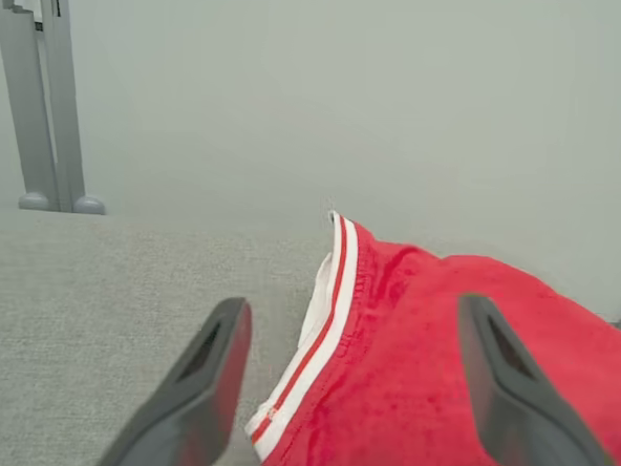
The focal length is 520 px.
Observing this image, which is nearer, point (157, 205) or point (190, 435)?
point (190, 435)

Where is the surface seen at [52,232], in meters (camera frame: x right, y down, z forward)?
(-0.199, 0.000, 0.408)

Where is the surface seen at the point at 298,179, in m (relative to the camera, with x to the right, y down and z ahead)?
(-0.017, -0.076, 0.751)

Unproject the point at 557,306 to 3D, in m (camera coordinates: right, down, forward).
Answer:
(0.143, 0.043, 0.293)

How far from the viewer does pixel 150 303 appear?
34.0 centimetres

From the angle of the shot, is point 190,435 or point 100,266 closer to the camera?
point 190,435

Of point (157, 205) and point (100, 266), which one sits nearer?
point (100, 266)

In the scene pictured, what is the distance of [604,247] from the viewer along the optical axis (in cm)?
86.0

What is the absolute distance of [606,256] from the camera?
2.852ft

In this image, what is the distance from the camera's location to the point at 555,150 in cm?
76.6

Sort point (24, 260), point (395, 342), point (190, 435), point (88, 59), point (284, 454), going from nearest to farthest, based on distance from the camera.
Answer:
point (190, 435) → point (284, 454) → point (395, 342) → point (24, 260) → point (88, 59)

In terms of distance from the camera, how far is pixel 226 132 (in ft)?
2.336

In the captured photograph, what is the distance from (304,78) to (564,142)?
1.298ft

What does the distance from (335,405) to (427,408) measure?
0.042 meters

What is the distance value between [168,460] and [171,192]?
702mm

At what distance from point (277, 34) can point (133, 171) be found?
0.873 ft

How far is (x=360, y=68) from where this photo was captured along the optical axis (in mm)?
688

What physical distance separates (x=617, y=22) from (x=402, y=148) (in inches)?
12.82

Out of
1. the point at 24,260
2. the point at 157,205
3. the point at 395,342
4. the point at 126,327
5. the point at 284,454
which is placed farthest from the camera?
the point at 157,205

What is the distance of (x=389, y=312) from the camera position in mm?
283

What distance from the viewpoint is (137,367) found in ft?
0.947

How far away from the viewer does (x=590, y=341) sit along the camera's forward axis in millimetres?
278

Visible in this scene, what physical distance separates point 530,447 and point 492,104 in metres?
0.722
